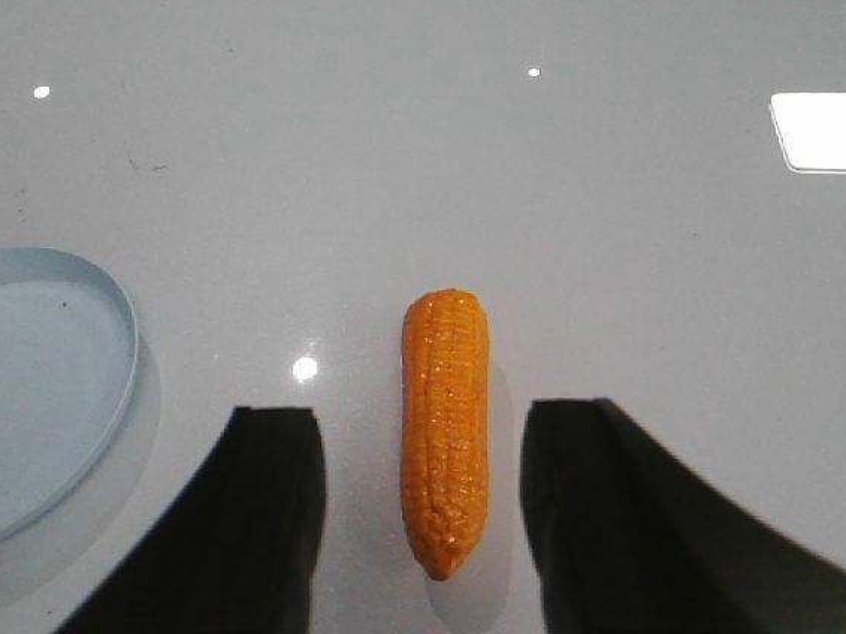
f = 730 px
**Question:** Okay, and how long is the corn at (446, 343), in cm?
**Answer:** 13.4

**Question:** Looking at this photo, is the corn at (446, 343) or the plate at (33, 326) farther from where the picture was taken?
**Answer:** plate

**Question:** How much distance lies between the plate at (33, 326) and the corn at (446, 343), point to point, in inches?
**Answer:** 9.7

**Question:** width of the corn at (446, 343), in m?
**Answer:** 0.037

